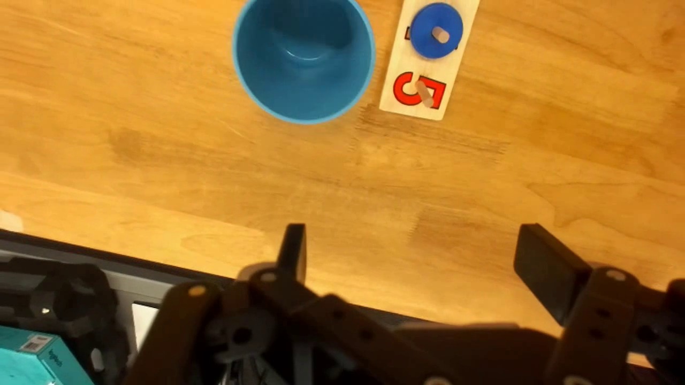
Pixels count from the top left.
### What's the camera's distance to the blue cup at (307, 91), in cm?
~29 cm.

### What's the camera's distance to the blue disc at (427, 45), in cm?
~29 cm.

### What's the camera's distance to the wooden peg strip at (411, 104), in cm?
~32 cm.

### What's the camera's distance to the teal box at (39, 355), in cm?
~72 cm.

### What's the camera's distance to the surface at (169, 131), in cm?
~35 cm.

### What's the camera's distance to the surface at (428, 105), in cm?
~32 cm.

